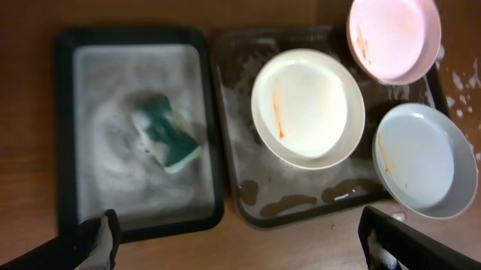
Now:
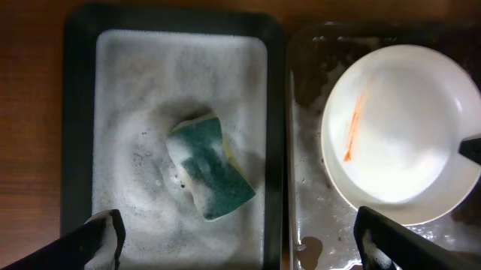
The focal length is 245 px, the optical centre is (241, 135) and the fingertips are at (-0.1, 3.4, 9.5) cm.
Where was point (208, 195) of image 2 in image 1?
[165, 149]
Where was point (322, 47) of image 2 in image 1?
[237, 47]
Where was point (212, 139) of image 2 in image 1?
[164, 110]
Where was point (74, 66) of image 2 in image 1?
[60, 71]
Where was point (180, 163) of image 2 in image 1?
[143, 129]
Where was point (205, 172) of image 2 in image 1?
[161, 133]
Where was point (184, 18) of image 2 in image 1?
[137, 34]
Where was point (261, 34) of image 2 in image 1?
[192, 41]
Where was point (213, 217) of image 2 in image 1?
[171, 164]
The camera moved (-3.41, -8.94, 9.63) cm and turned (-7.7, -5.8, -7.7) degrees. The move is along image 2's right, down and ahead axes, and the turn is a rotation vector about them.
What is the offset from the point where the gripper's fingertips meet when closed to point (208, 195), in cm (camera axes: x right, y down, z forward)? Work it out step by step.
Same point in image 1: (165, 149)
Lens distortion: small
With the camera's turn undone = (165, 149) rotated by (7.7, 5.8, 7.7) degrees = (192, 108)
Shift in y = 108 - 195 = -87 px
Pixels from centre = 108 - 135 = -27 px
Depth = (focal length × move down - pixels from centre × move ahead) / shift = (245 × (-8.94) - (-27) × 9.63) / (-87) = (-2190.3 - (-260.01)) / (-87) = -1930.29 / (-87) = 22.2 cm
Right of the camera = (x - centre x) × depth / focal length = (208 - 241) × 22.2 / 245 = -3.0 cm
Down from the camera = (y - centre y) × depth / focal length = (195 - 135) × 22.2 / 245 = 5.4 cm
From the fingertips = (right, down, depth) - fingertips = (-3.0, 5.4, 22.2) - (-0.1, 3.4, 9.5) = (-2.9, 2.0, 12.7) cm
Between the fingers? no
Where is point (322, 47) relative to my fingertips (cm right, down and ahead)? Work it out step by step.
Same point in image 1: (237, 47)
Lens distortion: small
With the camera's turn undone = (237, 47) rotated by (7.7, 5.8, 7.7) degrees = (277, 9)
Shift in x = 277 - 322 = -45 px
Pixels from centre = 277 - 241 = 36 px
Depth = (focal length × move right - pixels from centre × move ahead) / shift = (245 × (-3.41) - 36 × 9.63) / (-45) = (-835.45 - 346.68) / (-45) = -1182.13 / (-45) = 26.3 cm
Right of the camera ≈ 8.8 cm
Down from the camera ≈ -9.5 cm
From the fingertips = (right, down, depth) - fingertips = (8.8, -9.5, 26.3) - (-0.1, 3.4, 9.5) = (8.9, -12.9, 16.8) cm
Between the fingers? no
